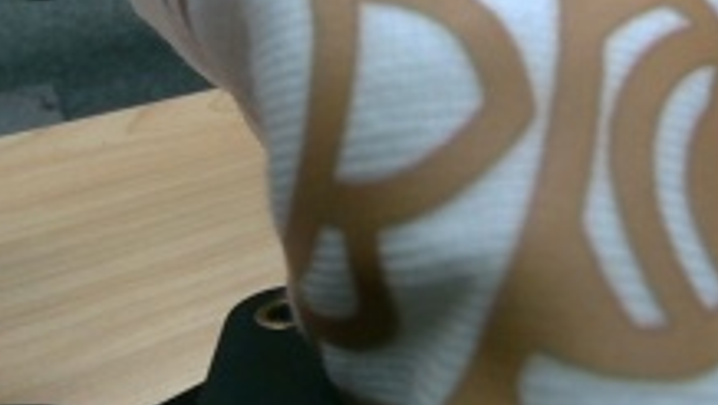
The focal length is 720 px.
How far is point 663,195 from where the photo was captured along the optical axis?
4.9 centimetres

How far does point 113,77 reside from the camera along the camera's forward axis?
1.41 meters

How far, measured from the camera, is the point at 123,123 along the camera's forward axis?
1.262 ft

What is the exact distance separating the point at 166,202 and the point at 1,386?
0.10 m

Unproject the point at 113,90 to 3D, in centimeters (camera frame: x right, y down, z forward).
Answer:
(-43.3, -20.3, 138.7)

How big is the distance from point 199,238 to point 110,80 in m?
1.16

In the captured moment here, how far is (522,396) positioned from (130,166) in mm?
336

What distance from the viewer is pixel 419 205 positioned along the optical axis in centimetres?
5.3

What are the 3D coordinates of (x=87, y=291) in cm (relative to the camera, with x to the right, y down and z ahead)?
(-10.8, 3.6, 31.4)

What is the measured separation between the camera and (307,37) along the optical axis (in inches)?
2.16

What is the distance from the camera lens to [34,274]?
12.61 inches

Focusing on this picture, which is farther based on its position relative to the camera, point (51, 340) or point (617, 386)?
point (51, 340)

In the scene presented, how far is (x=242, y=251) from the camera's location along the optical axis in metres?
0.33

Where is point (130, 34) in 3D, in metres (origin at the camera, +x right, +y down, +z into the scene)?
(-0.440, -0.332, 1.504)

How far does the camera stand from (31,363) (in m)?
0.29

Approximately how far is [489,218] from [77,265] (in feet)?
0.99

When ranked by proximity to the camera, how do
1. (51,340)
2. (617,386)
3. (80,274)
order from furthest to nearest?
(80,274), (51,340), (617,386)

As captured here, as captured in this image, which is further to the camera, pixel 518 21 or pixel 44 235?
pixel 44 235

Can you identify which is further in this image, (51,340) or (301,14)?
(51,340)

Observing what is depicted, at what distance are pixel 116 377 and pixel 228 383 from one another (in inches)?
8.89

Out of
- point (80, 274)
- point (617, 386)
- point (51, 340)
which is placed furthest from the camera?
point (80, 274)

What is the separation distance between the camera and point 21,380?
287mm

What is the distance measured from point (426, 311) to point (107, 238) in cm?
30.0
